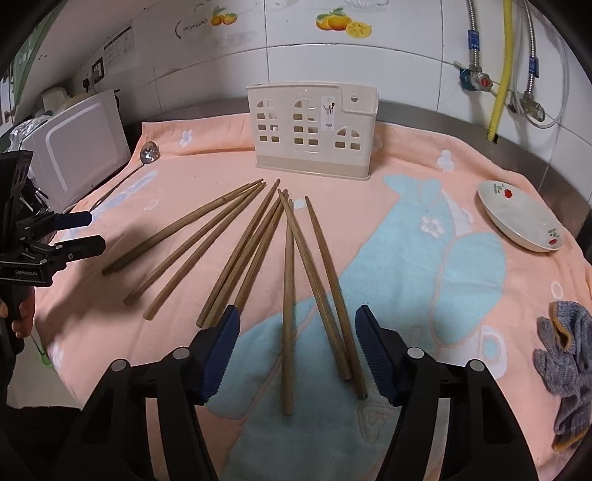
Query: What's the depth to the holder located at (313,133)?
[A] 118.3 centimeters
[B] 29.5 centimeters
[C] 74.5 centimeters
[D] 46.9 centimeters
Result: [B] 29.5 centimeters
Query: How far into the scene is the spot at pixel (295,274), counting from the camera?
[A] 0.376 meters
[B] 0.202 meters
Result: [B] 0.202 meters
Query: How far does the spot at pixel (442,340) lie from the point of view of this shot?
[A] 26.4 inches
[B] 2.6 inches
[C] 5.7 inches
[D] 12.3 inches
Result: [C] 5.7 inches
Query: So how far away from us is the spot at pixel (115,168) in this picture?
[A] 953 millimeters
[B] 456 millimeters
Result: [B] 456 millimeters
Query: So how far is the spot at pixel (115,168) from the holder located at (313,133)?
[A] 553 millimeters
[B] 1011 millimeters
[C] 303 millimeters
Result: [A] 553 millimeters
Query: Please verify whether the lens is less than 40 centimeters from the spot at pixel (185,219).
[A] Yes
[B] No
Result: [A] Yes
